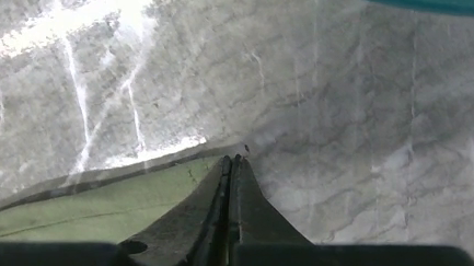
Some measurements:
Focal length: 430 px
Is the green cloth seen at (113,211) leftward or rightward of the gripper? That's left.
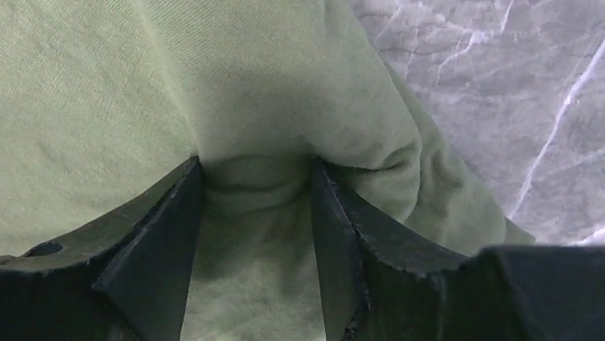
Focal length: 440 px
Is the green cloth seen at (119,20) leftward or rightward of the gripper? That's left.
